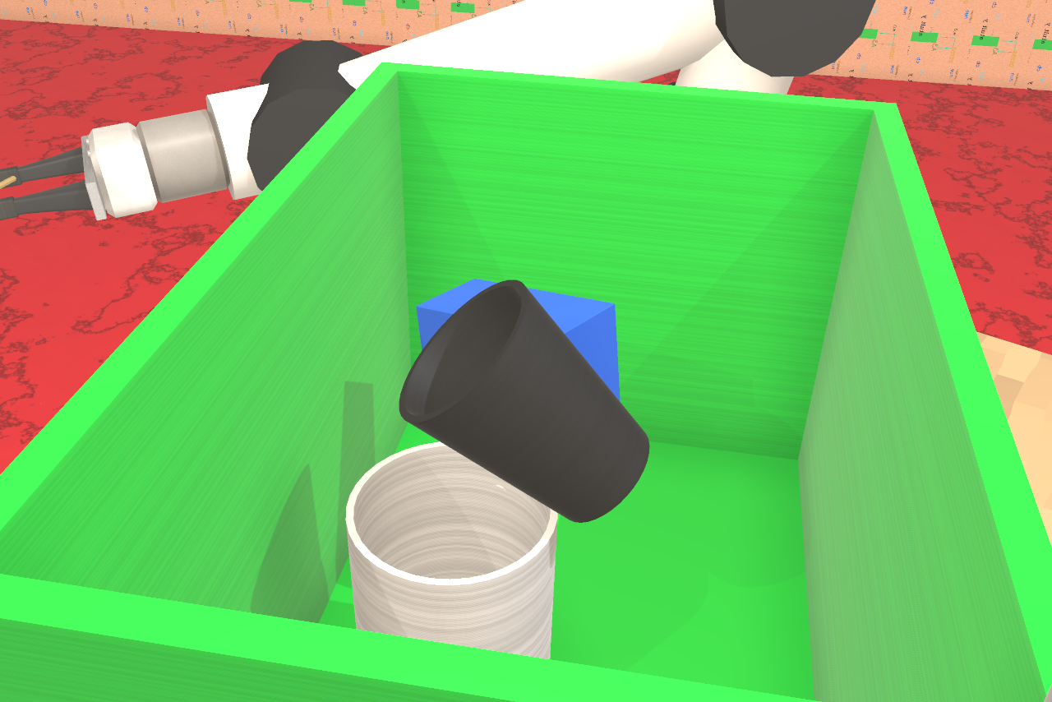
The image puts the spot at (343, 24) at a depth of 152.3 inches.
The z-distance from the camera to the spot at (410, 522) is 18.0 inches.
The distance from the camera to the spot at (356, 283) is 19.8 inches.
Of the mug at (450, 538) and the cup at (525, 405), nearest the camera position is the cup.
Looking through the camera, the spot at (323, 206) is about 17.5 inches away.
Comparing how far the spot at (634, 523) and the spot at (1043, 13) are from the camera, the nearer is the spot at (634, 523).
